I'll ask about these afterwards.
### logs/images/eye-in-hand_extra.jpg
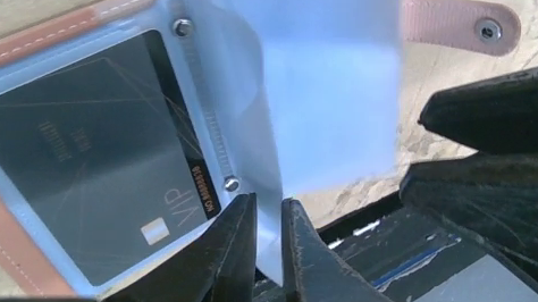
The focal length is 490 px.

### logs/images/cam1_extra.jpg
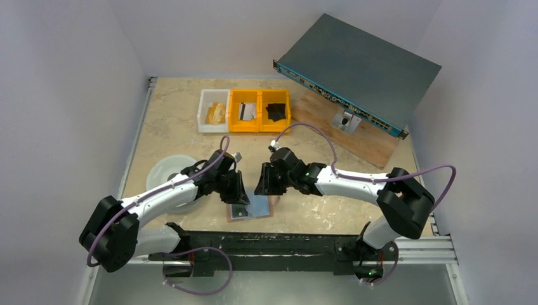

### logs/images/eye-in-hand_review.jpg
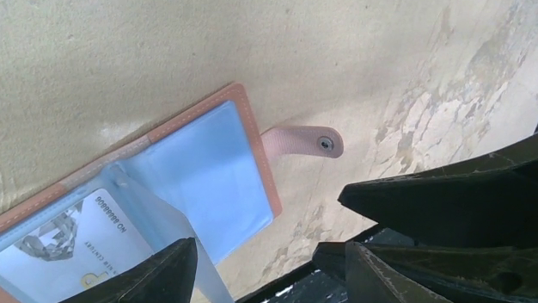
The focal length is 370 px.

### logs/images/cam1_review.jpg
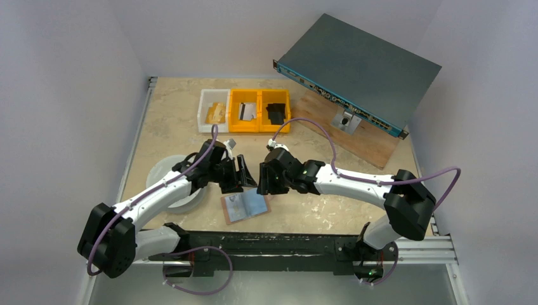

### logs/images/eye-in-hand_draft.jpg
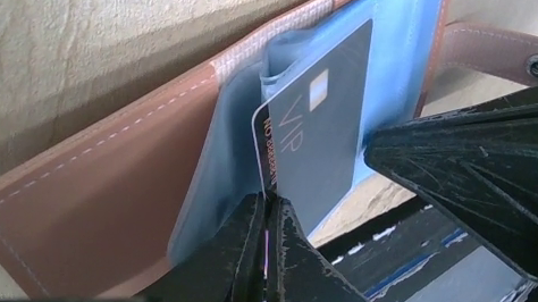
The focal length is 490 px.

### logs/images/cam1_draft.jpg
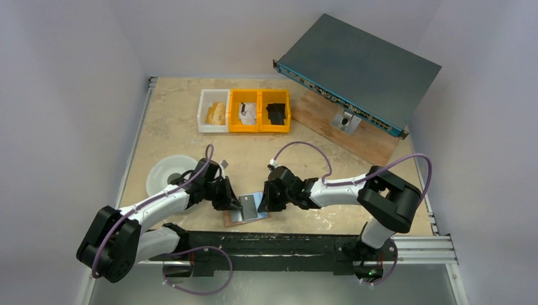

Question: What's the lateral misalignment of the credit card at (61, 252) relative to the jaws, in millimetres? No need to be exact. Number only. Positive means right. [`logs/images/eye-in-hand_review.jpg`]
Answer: -100

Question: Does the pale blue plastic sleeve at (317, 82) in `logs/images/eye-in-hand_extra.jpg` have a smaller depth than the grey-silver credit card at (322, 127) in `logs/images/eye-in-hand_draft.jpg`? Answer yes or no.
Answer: No

